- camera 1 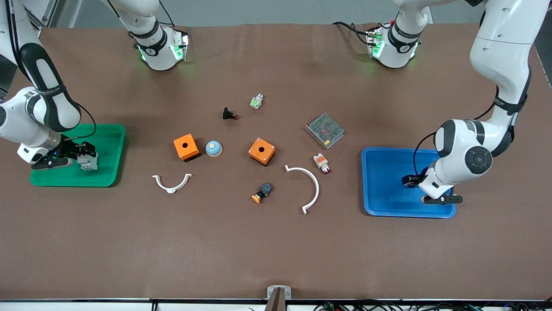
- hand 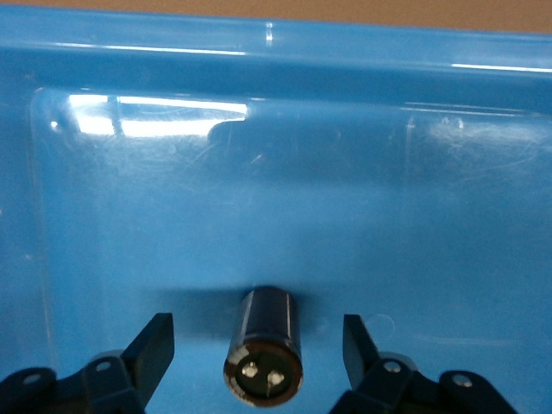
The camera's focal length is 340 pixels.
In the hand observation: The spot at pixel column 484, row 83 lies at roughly 0.131m from the camera.
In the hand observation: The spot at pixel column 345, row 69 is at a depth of 0.128m.
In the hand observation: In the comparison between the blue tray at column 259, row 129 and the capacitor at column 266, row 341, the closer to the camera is the capacitor.
